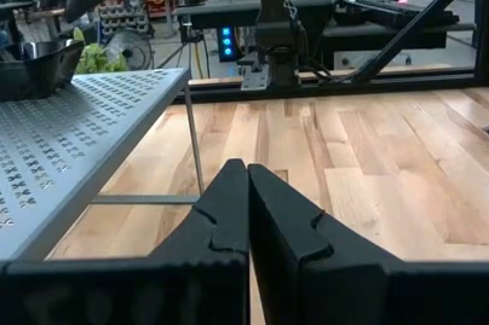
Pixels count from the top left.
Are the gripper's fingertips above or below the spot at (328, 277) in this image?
above
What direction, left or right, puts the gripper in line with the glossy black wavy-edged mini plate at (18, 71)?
left
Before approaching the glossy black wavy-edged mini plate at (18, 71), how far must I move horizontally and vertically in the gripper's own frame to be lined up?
left: 16.9 centimetres, down: 2.2 centimetres
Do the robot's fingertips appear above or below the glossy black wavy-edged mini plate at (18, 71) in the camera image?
below
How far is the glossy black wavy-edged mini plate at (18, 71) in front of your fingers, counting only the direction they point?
21.0 centimetres
